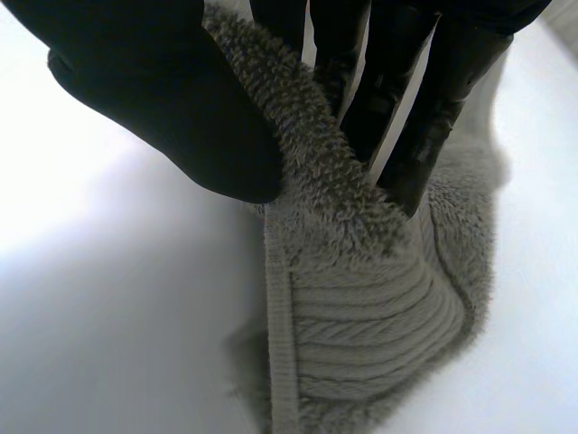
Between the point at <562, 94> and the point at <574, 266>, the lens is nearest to the point at <574, 266>.
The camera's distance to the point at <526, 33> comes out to 48 centimetres.
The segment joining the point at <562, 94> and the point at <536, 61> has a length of 5 centimetres.
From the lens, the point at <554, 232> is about 27 centimetres away.
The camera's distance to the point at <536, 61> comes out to 44 centimetres.
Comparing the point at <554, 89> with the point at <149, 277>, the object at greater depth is the point at <554, 89>.
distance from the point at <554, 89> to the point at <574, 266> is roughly 27 centimetres
